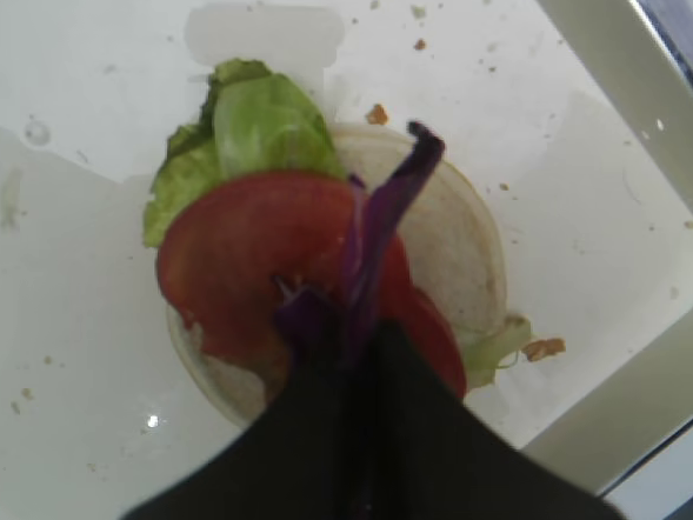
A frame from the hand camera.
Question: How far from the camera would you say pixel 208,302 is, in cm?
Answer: 13.7 centimetres.

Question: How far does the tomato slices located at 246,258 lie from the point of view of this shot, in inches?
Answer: 5.2 inches.

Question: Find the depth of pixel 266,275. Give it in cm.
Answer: 13.4 centimetres.

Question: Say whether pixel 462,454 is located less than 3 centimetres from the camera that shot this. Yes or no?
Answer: No.

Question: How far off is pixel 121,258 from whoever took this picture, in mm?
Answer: 159 millimetres.

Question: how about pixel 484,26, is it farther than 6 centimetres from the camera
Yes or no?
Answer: Yes.

